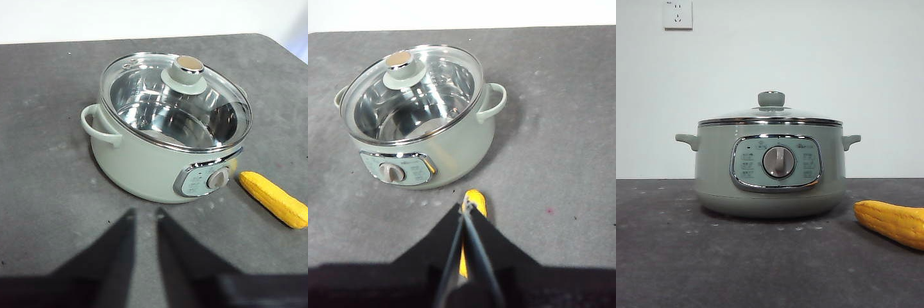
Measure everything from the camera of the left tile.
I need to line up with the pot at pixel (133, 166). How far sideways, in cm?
left 1.7

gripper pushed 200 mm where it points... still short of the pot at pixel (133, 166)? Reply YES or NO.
YES

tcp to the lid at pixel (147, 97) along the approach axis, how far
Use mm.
432

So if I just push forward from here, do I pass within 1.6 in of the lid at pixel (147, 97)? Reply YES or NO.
YES

